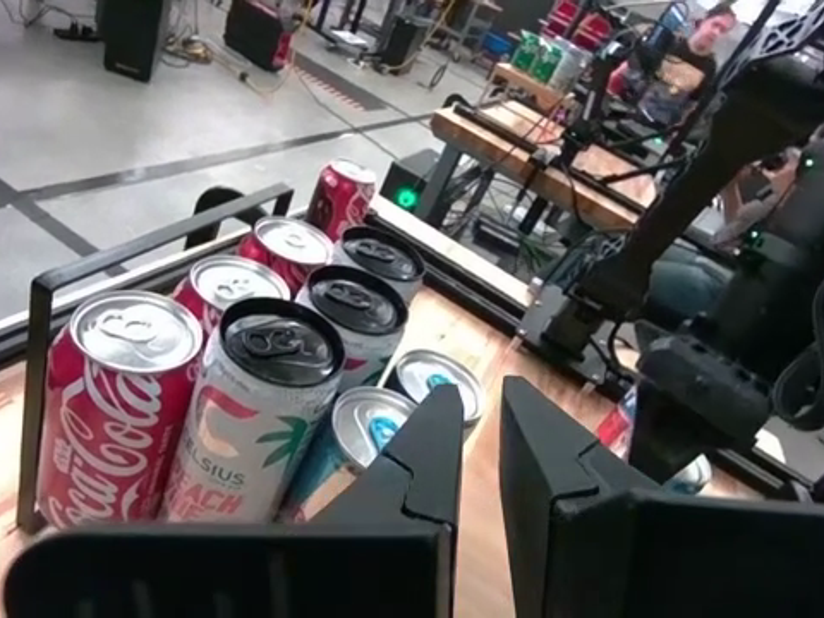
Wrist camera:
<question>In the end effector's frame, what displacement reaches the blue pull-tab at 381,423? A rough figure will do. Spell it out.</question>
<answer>left: two centimetres, down: eight centimetres and forward: twelve centimetres</answer>
